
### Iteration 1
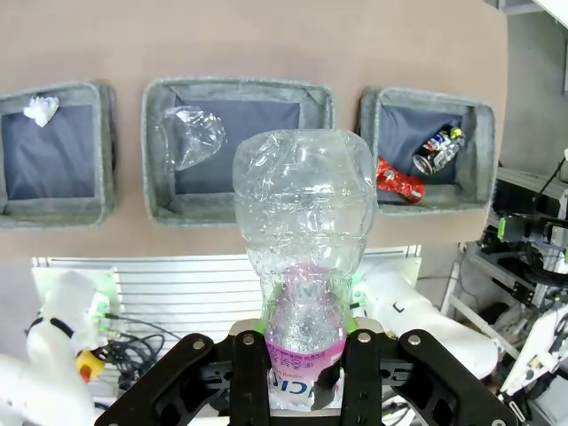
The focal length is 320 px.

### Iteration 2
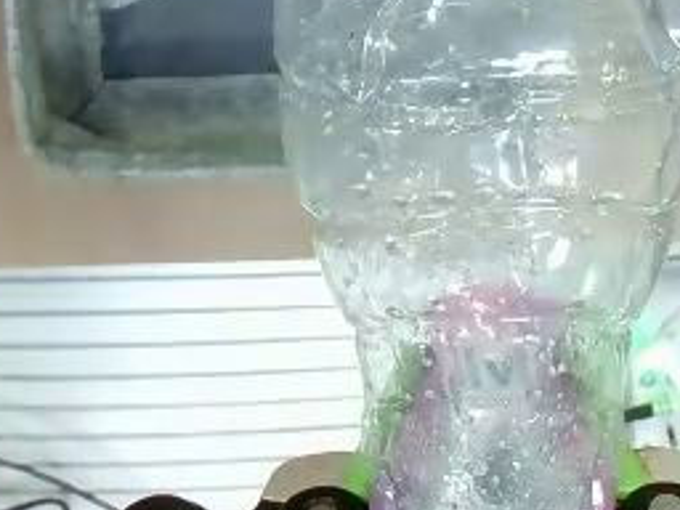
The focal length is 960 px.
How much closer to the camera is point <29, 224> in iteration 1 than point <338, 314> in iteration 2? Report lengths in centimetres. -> 37.5 cm
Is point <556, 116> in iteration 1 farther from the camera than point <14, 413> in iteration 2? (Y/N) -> Y
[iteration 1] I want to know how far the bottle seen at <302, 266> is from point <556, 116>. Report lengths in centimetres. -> about 299.1 cm
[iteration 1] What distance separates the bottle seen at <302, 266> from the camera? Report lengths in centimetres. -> about 11.0 cm
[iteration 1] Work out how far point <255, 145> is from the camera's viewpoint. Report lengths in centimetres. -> about 11.8 cm
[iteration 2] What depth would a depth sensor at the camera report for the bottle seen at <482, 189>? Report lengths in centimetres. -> about 10.9 cm
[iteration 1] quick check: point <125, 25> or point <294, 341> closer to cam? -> point <294, 341>
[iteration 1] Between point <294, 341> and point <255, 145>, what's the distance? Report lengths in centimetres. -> about 7.2 cm
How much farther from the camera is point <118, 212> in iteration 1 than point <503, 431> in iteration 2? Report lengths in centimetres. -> 40.7 cm
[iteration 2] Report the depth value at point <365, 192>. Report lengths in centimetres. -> about 11.3 cm
